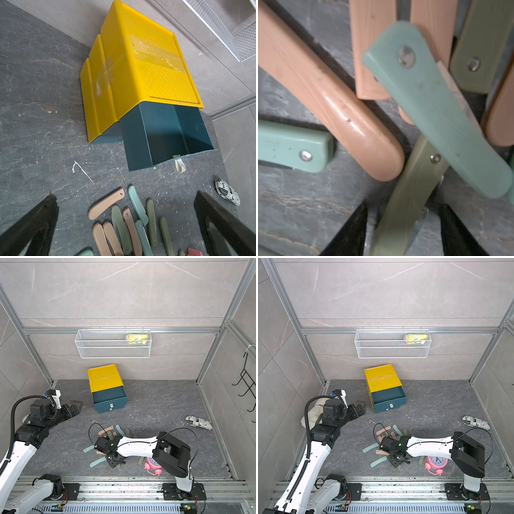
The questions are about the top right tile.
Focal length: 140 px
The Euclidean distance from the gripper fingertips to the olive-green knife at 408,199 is 2.0 centimeters.
